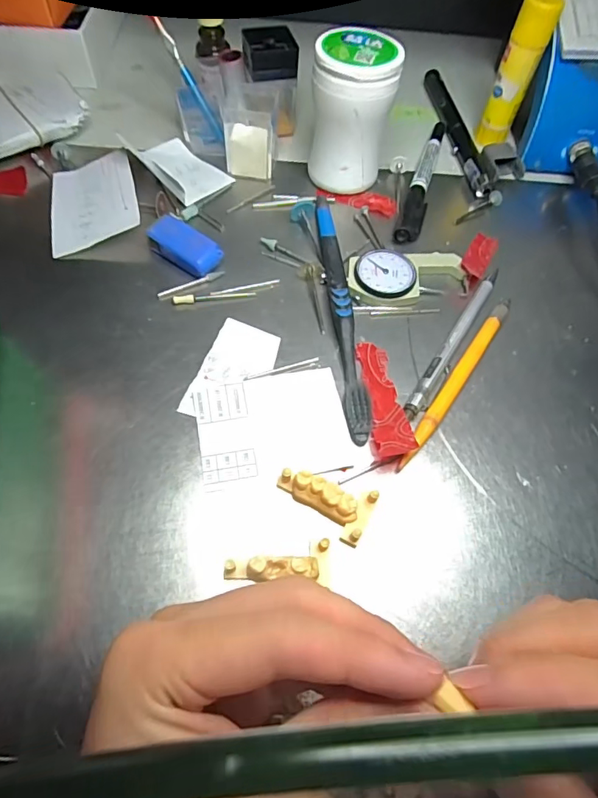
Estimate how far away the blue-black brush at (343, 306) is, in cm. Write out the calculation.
Edges: (321, 196), (363, 446)
Real span across the line of sight ≈ 14.9 cm
Apparent span = sqrt((363 - 321)^2 + (446 - 196)^2) = 254 px
Focal length ≈ 490 px
Distance = focal length * real span / apparent span = 490 * 14.9 / 254 = 28.7 cm
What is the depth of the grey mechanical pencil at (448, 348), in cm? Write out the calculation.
Edges: (497, 275), (407, 418)
Real span across the line of sight ≈ 9.8 cm
Apparent span = sqrt((497 - 407)^2 + (418 - 275)^2) = 169 px
Distance = focal length * real span / apparent span = 490 * 9.8 / 169 = 28.4 cm
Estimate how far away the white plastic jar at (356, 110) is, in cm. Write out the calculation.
Edges: (364, 27), (327, 191)
Real span across the line of sight ≈ 10.9 cm
Apparent span = sqrt((364 - 327)^2 + (191 - 27)^2) = 168 px
Distance = focal length * real span / apparent span = 490 * 10.9 / 168 = 31.8 cm
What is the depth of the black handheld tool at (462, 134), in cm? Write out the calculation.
Edges: (427, 70), (486, 196)
Real span across the line of sight ≈ 10.7 cm
Apparent span = sqrt((486 - 427)^2 + (196 - 70)^2) = 139 px
Distance = focal length * real span / apparent span = 490 * 10.7 / 139 = 37.7 cm
